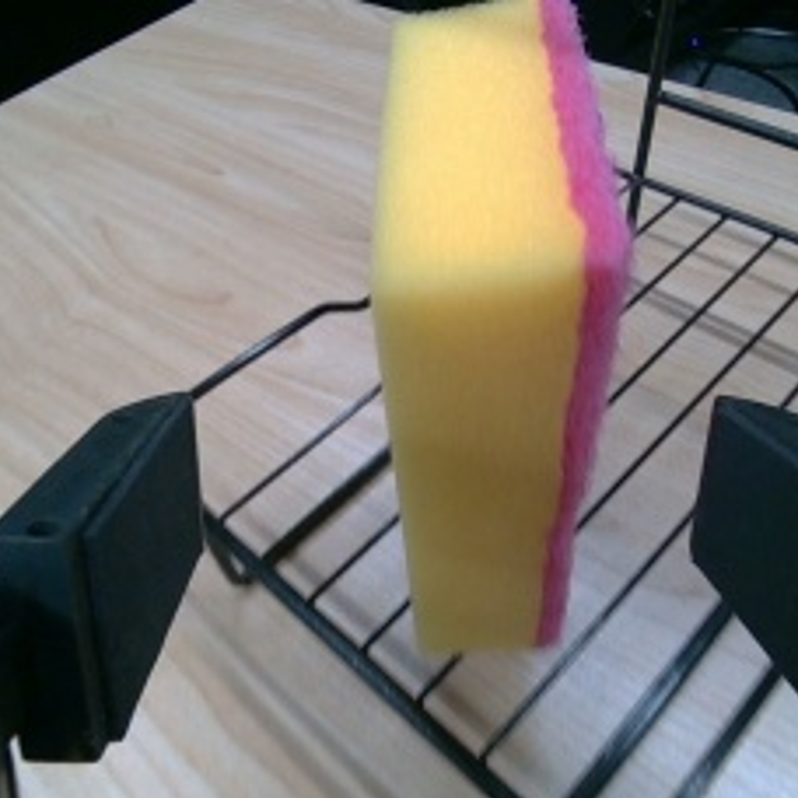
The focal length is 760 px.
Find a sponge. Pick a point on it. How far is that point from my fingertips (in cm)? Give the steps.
Where the fingertips would meet: pixel (447, 464), depth ~ 11.2 cm
Sponge: pixel (477, 351), depth ~ 9.2 cm
Forward = object depth - fingertip depth = 9.2 - 11.2 = -2.0 cm
Right of the fingertips ~ 0.2 cm
Down from the fingertips ~ -1.5 cm
Straight-line distance = sqrt(forward**2 + right**2 + down**2) = sqrt((-2.0)**2 + 0.2**2 + (-1.5)**2) = 2.5 cm
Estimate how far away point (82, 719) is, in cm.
7.1
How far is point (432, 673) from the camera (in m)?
0.203
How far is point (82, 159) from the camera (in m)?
0.397
